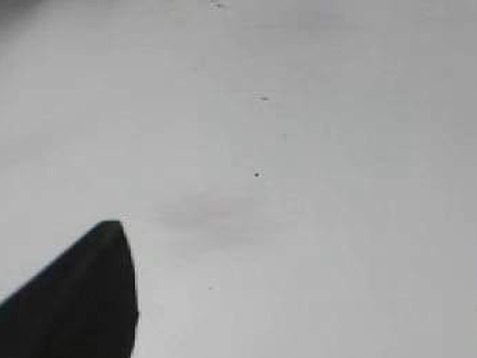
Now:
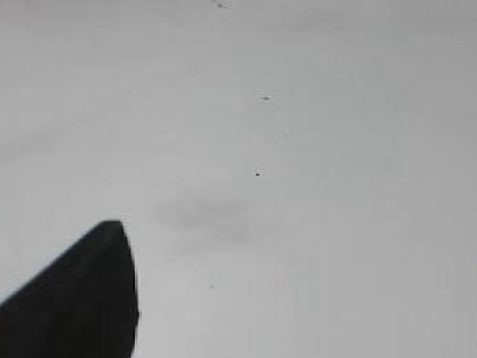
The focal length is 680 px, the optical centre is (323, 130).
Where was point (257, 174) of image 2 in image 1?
[256, 175]
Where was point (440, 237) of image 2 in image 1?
[439, 238]
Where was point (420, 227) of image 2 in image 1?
[419, 228]
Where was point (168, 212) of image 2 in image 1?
[167, 212]
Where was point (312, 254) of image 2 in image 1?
[311, 254]
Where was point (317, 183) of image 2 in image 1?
[316, 183]
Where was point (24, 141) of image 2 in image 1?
[22, 141]
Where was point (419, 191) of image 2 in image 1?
[418, 191]
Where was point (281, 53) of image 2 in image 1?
[280, 53]
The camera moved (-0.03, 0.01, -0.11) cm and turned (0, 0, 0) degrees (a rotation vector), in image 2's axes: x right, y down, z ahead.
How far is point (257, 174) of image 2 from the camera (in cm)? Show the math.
Match in image 1: (256, 175)
Lens distortion: small
With the camera's turn undone = (256, 175) rotated by (0, 0, 0) degrees = (256, 175)
Shift in x = 256 - 257 = -1 px, too small to triangulate
Depth ~ 36.8 cm
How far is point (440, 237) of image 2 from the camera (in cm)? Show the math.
Match in image 1: (439, 238)
Lens distortion: small
With the camera's turn undone = (439, 238) rotated by (0, 0, 0) degrees = (439, 238)
Shift in x = 439 - 440 = -1 px, too small to triangulate
Depth ~ 35.0 cm
